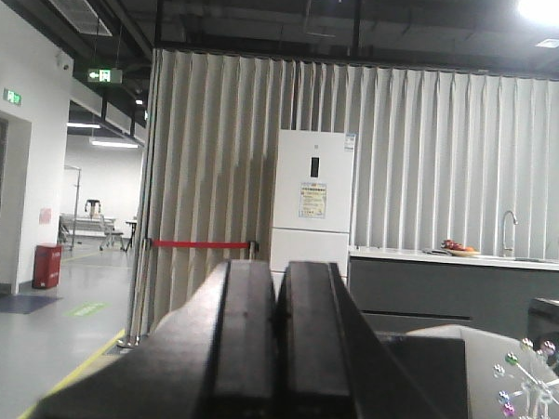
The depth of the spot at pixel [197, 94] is 4.15 m.
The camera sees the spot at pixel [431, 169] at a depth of 4.15 m.
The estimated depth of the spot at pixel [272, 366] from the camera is 0.08 m.
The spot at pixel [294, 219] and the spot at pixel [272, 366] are 3.38 m apart.
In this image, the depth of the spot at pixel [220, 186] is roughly 4.18 m.
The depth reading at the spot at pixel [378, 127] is 4.18 m.
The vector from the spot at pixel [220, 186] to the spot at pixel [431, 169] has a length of 1.92 m.
